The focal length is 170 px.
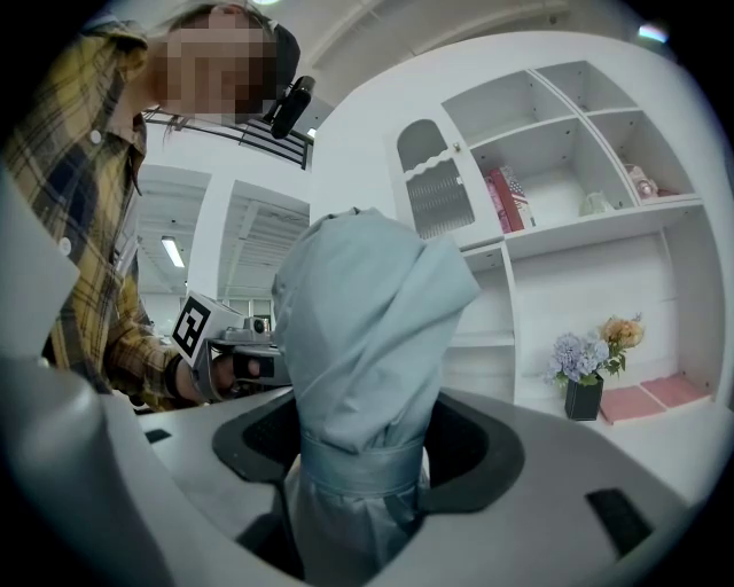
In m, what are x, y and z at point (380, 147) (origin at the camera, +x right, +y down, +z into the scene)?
(0.083, -0.994, 0.940)

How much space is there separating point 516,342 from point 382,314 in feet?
1.429

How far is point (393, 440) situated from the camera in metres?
0.070

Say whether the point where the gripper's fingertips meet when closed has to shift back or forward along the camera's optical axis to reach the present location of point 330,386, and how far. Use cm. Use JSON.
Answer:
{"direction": "back", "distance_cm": 3.5}

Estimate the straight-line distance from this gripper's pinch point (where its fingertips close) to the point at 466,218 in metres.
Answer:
0.482

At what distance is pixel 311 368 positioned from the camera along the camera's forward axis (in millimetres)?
77

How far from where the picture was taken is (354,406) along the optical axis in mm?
69

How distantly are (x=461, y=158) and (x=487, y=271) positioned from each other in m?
0.397

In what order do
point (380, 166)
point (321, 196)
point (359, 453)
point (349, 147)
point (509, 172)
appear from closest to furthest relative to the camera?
1. point (359, 453)
2. point (509, 172)
3. point (380, 166)
4. point (349, 147)
5. point (321, 196)

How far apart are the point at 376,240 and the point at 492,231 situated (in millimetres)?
432

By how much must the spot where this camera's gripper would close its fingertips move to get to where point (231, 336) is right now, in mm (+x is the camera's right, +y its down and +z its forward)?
(-125, -15, 33)

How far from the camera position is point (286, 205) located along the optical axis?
5.196 ft

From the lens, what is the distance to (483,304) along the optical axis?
57.9 centimetres

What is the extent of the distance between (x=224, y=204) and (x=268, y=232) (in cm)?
133.8

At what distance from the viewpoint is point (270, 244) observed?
2.650m

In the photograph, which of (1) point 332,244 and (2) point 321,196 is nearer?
(1) point 332,244

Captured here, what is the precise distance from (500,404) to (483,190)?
0.512m

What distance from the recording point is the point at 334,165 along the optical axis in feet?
4.355

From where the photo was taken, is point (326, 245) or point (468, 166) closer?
point (326, 245)

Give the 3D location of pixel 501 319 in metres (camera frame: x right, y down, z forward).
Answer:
(0.481, 0.081, 0.529)

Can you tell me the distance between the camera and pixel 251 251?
9.066 feet

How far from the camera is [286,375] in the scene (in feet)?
0.456

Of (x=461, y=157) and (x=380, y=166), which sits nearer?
(x=461, y=157)

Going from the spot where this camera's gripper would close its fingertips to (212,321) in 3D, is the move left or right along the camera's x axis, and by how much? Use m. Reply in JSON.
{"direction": "left", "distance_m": 0.141}

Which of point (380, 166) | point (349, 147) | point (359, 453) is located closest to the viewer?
point (359, 453)

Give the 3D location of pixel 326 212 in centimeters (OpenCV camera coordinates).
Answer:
(-34.9, -71.1, 135.9)

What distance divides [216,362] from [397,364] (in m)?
0.185
